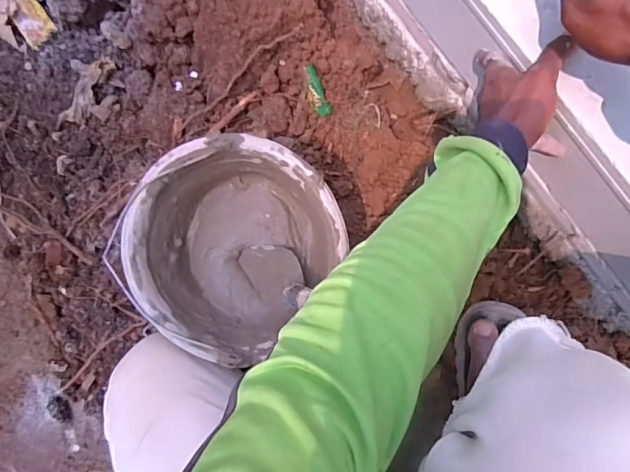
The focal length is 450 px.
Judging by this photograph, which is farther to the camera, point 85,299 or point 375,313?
point 85,299

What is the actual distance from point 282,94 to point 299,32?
0.087 m

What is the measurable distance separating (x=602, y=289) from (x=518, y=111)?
379mm

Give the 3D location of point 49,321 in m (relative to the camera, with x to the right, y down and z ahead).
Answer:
(-0.506, 0.166, 0.898)

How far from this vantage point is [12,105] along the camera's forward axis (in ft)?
2.798

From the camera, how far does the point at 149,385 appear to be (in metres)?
0.560

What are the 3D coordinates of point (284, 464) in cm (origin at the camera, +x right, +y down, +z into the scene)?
(-1.3, 10.6, 20.6)

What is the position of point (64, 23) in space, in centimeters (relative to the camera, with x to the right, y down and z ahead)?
(-42.8, -36.7, 81.8)

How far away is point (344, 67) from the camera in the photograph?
654mm

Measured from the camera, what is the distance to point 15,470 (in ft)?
3.261

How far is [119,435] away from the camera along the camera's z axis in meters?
0.546

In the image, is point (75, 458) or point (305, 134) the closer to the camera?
point (305, 134)

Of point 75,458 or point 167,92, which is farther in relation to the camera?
point 75,458

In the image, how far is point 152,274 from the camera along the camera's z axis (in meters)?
0.553

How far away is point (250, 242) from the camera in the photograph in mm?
592

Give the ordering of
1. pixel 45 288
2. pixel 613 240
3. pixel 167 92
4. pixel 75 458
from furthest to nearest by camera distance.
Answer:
pixel 75 458 > pixel 45 288 > pixel 167 92 > pixel 613 240

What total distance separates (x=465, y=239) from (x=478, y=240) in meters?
0.031

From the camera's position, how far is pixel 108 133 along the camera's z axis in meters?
0.803

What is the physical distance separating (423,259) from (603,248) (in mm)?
392

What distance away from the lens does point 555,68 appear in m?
0.381

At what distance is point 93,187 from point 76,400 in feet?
1.486

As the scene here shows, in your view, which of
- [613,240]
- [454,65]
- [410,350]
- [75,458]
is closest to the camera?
[410,350]

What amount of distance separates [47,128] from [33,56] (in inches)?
5.36
